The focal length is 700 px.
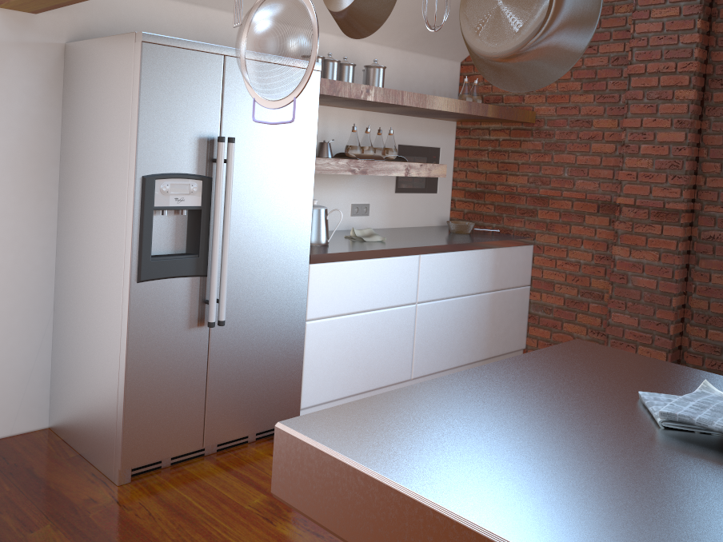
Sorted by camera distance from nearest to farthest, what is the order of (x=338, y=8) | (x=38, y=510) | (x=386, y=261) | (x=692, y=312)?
(x=338, y=8) < (x=38, y=510) < (x=386, y=261) < (x=692, y=312)

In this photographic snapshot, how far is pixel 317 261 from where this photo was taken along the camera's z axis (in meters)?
3.39

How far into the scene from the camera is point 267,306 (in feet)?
10.5

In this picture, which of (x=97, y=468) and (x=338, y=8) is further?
(x=97, y=468)

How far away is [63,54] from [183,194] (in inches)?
37.5

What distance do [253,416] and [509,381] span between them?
1951 mm

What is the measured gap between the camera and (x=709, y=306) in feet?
13.2

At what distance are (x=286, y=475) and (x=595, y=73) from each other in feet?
12.6

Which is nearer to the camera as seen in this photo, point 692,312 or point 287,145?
point 287,145

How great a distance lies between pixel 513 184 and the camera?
15.9ft

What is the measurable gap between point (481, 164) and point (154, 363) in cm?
295

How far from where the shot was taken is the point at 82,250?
118 inches

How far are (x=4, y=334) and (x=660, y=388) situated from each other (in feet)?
8.87

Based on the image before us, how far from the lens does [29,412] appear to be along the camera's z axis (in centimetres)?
327

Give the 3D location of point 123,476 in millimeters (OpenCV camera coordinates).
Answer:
(-938, 805, 2870)

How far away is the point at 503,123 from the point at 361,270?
187 centimetres

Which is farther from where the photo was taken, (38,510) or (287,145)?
(287,145)

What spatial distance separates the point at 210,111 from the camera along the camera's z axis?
2821mm

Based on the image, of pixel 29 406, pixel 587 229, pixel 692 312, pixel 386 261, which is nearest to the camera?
pixel 29 406

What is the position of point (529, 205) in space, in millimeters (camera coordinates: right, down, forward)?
(1133, -442, 4765)

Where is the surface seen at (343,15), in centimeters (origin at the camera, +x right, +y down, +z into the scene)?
(-3, -47, 126)

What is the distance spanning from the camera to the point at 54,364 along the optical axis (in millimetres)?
3264

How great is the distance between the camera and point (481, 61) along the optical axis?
3.60ft
